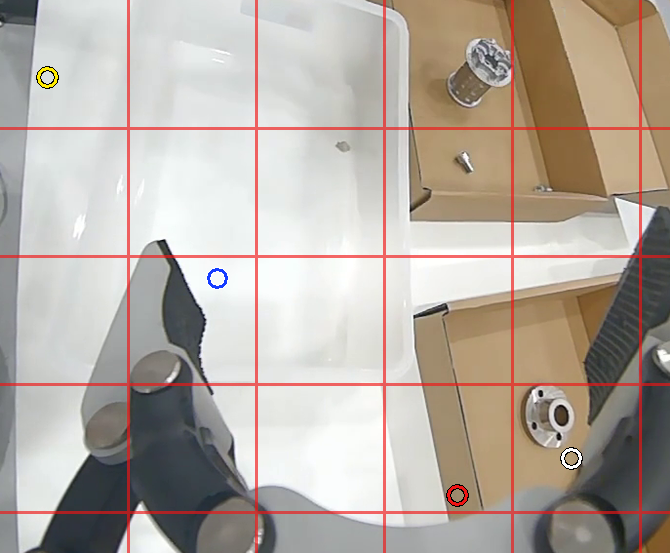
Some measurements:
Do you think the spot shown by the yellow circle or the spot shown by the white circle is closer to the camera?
The spot shown by the yellow circle is the nearer one.
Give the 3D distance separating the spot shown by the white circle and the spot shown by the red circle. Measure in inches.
Straight line: 5.6in.
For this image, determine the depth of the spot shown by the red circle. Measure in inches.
I'd say 14.2in.
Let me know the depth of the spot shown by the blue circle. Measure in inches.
Roughly 14.9in.
